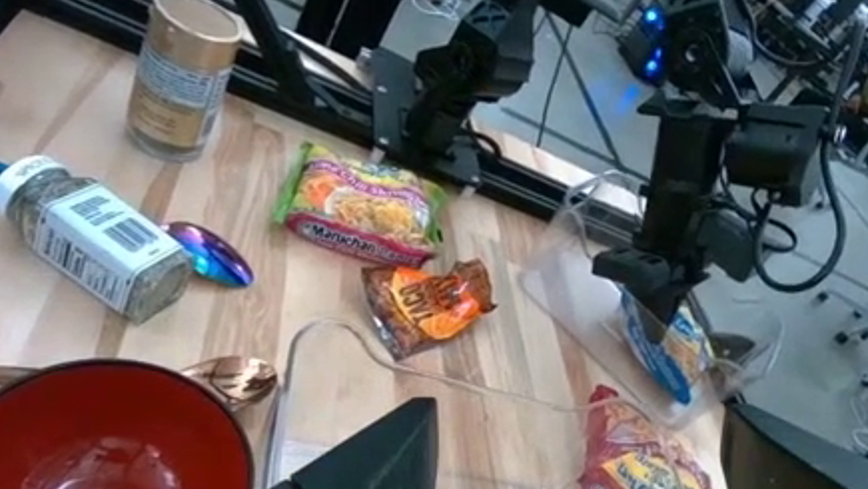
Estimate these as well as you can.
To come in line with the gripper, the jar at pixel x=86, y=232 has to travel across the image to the right.
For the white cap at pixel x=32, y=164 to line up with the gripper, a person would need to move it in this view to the right.
